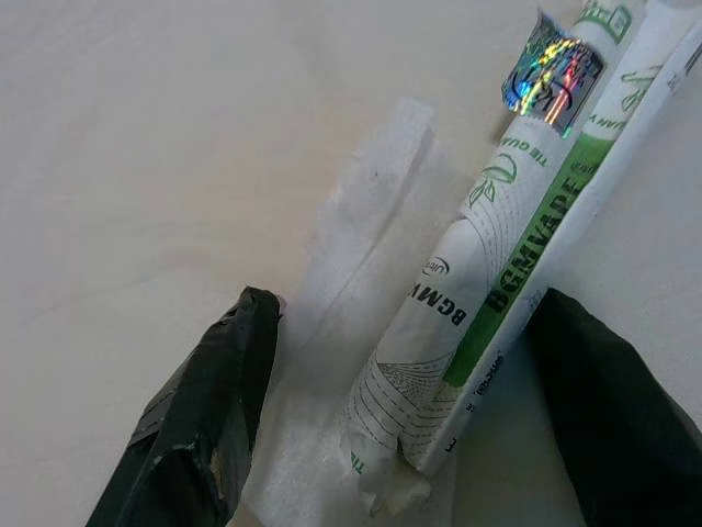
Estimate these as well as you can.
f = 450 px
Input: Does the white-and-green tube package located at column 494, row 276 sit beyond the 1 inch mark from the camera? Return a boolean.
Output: True
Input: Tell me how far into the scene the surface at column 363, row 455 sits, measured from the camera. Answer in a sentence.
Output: The picture puts the surface at column 363, row 455 at a depth of 3.3 inches.
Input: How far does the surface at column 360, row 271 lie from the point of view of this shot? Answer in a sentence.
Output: The surface at column 360, row 271 is at a depth of 4.0 inches.
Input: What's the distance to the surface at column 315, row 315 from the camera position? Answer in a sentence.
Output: The range from the camera to the surface at column 315, row 315 is 4.0 inches.
